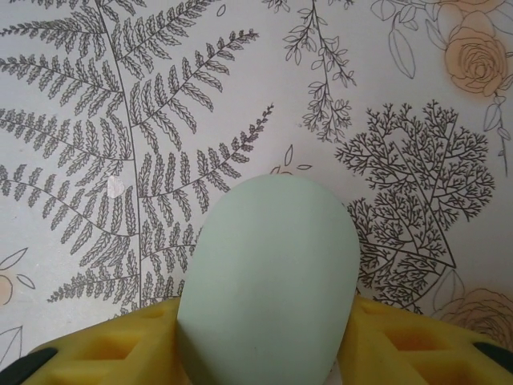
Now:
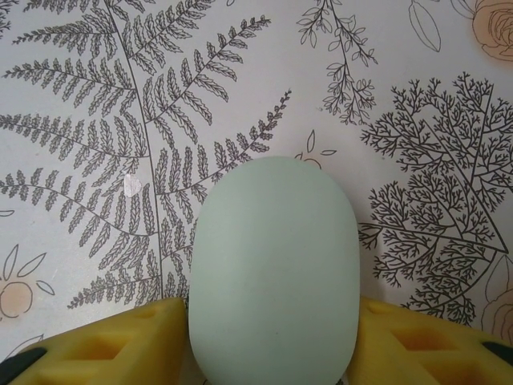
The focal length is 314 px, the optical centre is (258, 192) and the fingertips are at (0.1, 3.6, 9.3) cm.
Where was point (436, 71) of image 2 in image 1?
[408, 97]
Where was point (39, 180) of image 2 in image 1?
[22, 177]
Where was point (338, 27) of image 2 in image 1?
[322, 47]
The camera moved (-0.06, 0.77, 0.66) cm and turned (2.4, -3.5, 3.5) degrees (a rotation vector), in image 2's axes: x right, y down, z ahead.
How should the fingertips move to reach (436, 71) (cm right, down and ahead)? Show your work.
Same point in image 1: (408, 97)
Lens distortion: small
With the camera's turn undone = (408, 97) rotated by (-2.4, 3.5, -3.5) degrees = (424, 99)
Shift in y = 99 − 71 = 28 px
Pixels from centre = 99 − 192 = -93 px
Depth = (focal length × move down − pixels from centre × move ahead) ÷ shift = (314 × 0.77 − (-93) × 0.66) ÷ 28 = (241.78 − (-61.38)) ÷ 28 = 303.16 ÷ 28 = 10.8 cm
Right of the camera = (x − centre x) × depth ÷ focal length = (436 − 258) × 10.8 ÷ 314 = 6.1 cm
Down from the camera = (y − centre y) × depth ÷ focal length = (71 − 192) × 10.8 ÷ 314 = -4.2 cm
From the fingertips = (right, down, depth) − fingertips = (6.1, -4.2, 10.8) − (0.1, 3.6, 9.3) = (6.0, -7.8, 1.5) cm
Between the fingers? no
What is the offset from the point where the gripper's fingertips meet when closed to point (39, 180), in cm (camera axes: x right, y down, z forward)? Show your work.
Same point in image 1: (22, 177)
Lens distortion: small
With the camera's turn undone = (22, 177) rotated by (-2.4, 3.5, -3.5) degrees = (51, 204)
Shift in y = 204 − 180 = 24 px
Pixels from centre = 204 − 192 = 12 px
Depth = (focal length × move down − pixels from centre × move ahead) ÷ shift = (314 × 0.77 − 12 × 0.66) ÷ 24 = (241.78 − 7.92) ÷ 24 = 233.86 ÷ 24 = 9.7 cm
Right of the camera = (x − centre x) × depth ÷ focal length = (39 − 258) × 9.7 ÷ 314 = -6.8 cm
Down from the camera = (y − centre y) × depth ÷ focal length = (180 − 192) × 9.7 ÷ 314 = -0.4 cm
From the fingertips = (right, down, depth) − fingertips = (-6.8, -0.4, 9.7) − (0.1, 3.6, 9.3) = (-6.9, -4.0, 0.4) cm
Between the fingers? no
